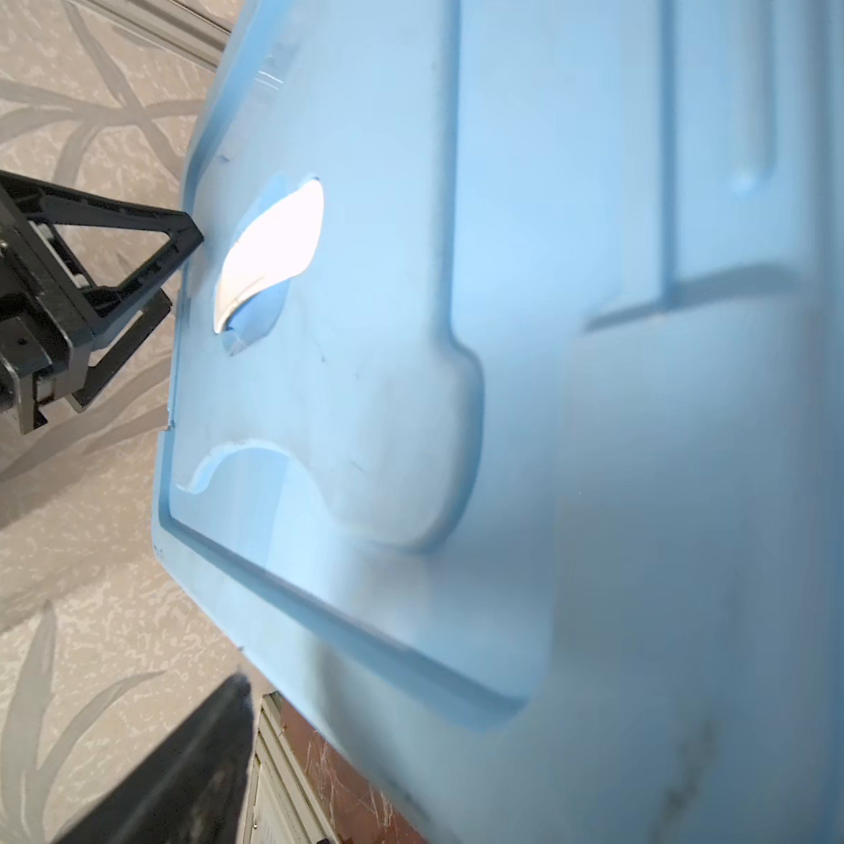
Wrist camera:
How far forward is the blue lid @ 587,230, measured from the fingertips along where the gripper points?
0.5 cm in the pointing direction.
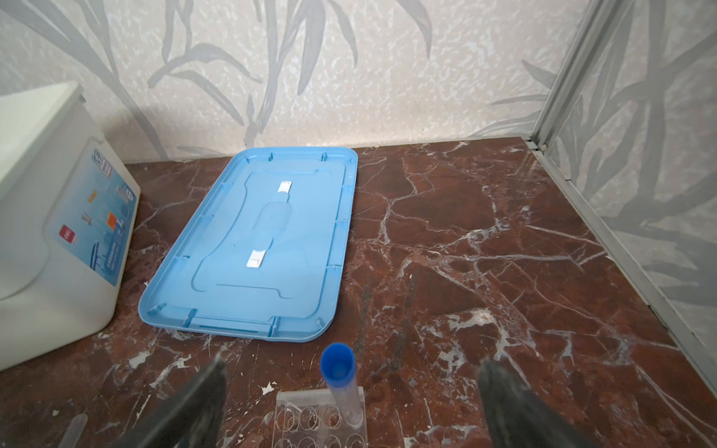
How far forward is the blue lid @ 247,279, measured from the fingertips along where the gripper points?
20.5 cm in the pointing direction.
